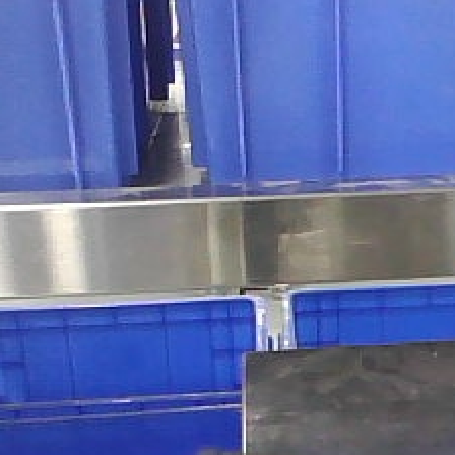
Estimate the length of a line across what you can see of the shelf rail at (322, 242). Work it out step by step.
Real size ≈ 5.9 cm
Endpoints: (321, 191), (324, 283)
Size in pixels = √((324 − 321)² + (283 − 191)²) = 92 px
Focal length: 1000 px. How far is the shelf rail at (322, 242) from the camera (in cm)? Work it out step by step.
Depth = focal length × real size / size in pixels = 1000 × 5.9 / 92 = 64.1 cm
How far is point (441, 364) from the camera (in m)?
0.625
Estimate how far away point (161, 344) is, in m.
1.431
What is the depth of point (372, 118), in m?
0.669
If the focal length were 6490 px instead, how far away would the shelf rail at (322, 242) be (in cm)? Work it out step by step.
Depth = focal length × real size / size in pixels = 6490 × 5.9 / 92 = 416.2 cm
